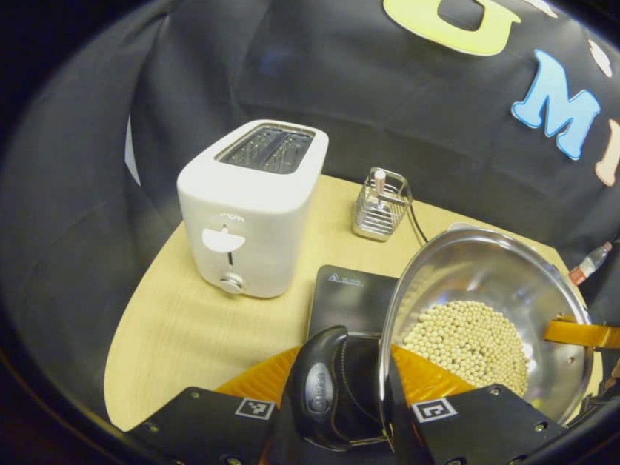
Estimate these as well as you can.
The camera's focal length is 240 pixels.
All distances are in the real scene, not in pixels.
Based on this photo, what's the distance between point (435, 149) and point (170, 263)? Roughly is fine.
Approximately 59 centimeters.
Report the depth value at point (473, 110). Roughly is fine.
Approximately 38 centimeters.
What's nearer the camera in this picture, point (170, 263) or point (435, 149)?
Point (170, 263).
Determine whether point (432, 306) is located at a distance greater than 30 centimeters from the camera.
No.
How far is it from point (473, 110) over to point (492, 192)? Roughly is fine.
Approximately 28 centimeters.
